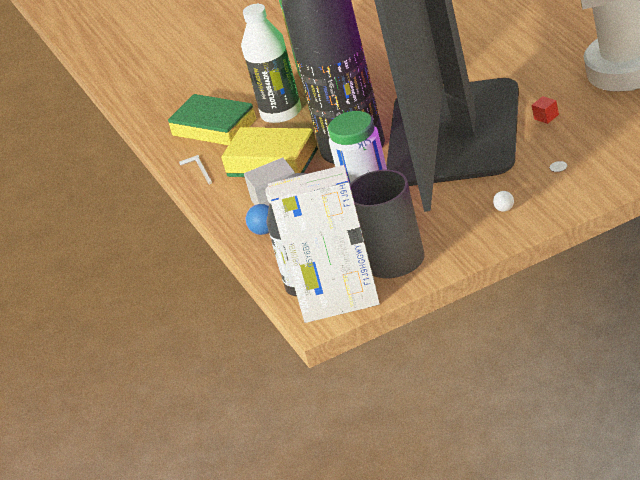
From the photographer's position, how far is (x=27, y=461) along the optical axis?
4370 millimetres

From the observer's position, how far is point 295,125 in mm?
3341

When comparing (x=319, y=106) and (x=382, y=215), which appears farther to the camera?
(x=319, y=106)

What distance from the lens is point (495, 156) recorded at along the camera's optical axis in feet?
10.360

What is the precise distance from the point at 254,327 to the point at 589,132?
4.864 ft

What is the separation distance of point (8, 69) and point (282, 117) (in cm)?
228.9

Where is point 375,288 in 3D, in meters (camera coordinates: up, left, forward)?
(-0.059, -0.067, 2.961)

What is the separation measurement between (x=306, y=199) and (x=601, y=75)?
0.551 metres

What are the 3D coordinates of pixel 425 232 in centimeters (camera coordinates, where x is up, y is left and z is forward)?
(0.9, -13.2, 307.3)

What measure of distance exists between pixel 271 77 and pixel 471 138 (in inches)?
11.78

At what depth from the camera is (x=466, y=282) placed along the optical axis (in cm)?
298.6

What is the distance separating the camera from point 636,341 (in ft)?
14.017

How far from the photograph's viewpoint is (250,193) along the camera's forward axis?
3202mm

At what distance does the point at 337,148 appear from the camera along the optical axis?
303.7 centimetres

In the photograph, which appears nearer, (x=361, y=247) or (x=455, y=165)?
(x=361, y=247)

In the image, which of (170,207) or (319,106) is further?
(170,207)

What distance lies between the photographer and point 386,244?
117.34 inches
